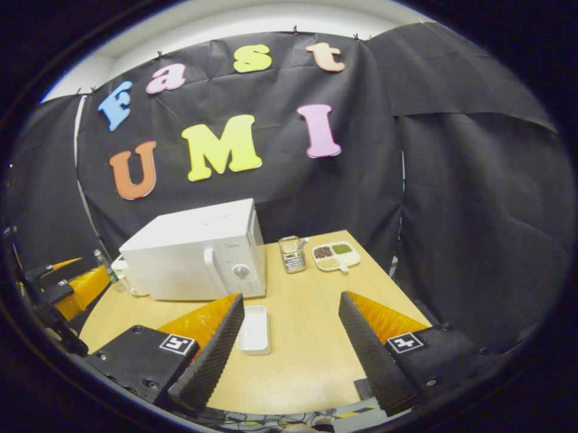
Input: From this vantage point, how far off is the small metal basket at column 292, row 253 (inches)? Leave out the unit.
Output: 25.1
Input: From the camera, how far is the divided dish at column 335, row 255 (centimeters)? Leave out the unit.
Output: 67.4
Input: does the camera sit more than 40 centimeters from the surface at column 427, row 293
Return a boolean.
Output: True
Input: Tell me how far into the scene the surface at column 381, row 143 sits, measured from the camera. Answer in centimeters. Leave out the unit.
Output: 82.7
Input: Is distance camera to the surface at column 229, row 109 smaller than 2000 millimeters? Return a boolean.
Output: True
